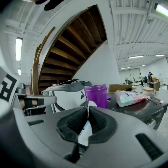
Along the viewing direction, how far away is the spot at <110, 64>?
~141.0 centimetres
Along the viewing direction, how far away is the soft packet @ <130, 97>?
~24.1 centimetres
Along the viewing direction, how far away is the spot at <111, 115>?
~6.1 centimetres
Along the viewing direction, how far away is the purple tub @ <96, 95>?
~29.1 centimetres
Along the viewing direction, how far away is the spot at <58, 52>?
~93.8 centimetres
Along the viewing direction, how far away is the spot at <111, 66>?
~139.9 centimetres
